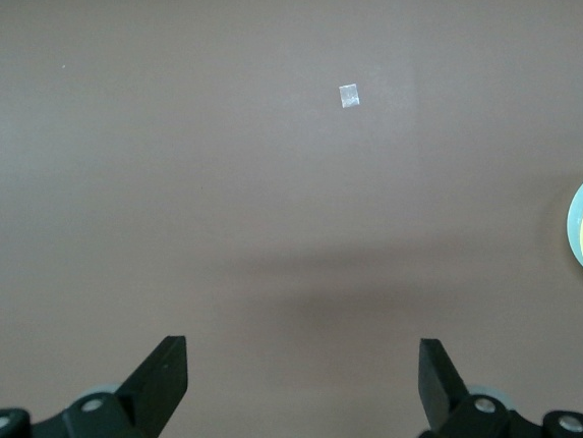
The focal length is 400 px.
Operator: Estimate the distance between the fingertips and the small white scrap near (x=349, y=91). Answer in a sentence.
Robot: The gap is 17.3 in.
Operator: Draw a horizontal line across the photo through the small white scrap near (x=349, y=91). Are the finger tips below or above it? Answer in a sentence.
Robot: The finger tips appear below the small white scrap near (x=349, y=91) in the photo.
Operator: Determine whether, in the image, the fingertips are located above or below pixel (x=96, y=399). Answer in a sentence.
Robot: In the image, the fingertips are above pixel (x=96, y=399).
